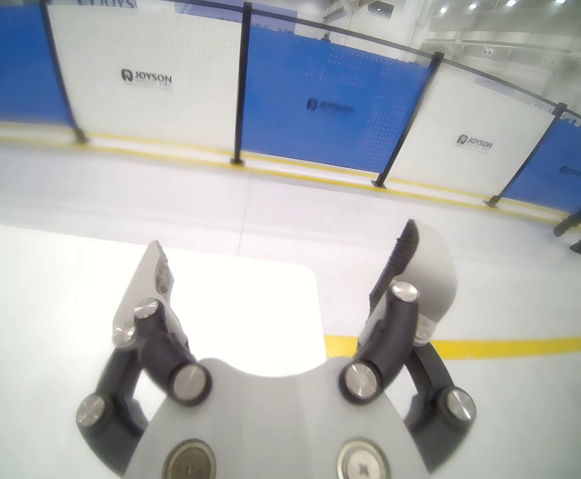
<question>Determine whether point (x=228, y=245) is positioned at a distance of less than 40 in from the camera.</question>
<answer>no</answer>
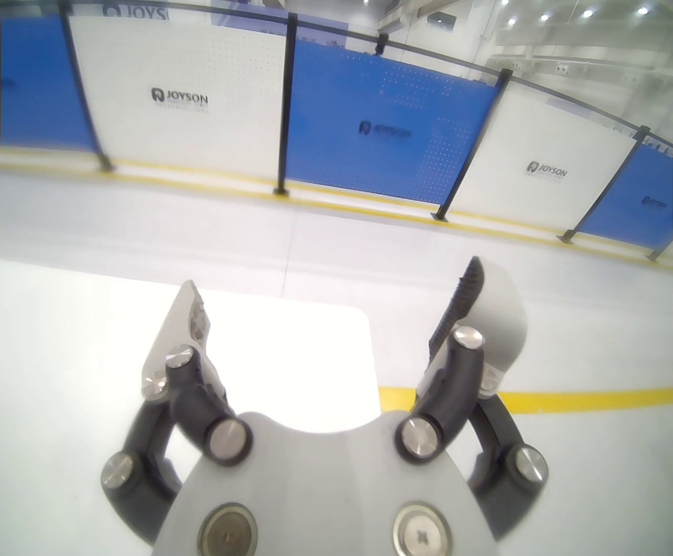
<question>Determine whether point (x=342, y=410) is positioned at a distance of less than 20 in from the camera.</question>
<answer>yes</answer>
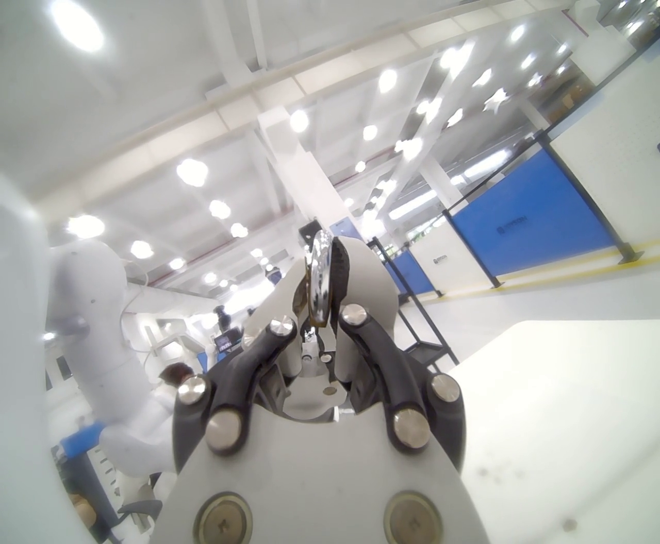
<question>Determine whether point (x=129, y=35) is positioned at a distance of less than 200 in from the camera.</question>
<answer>yes</answer>
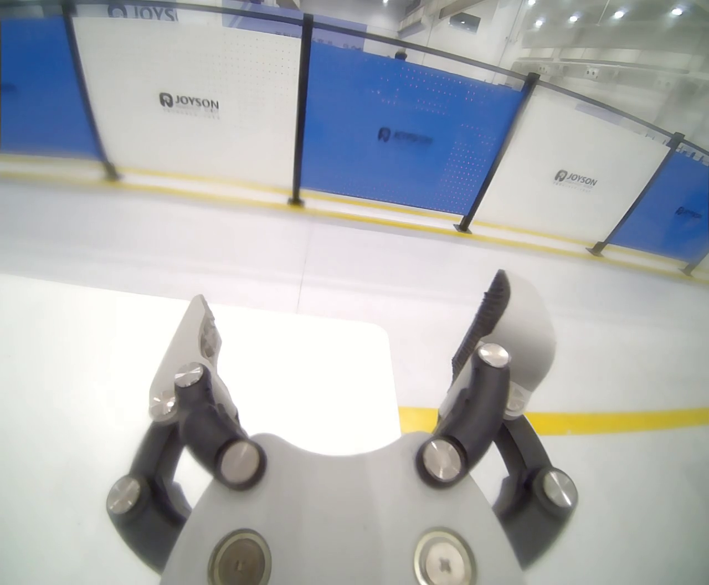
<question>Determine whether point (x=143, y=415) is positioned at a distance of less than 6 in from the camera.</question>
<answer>no</answer>
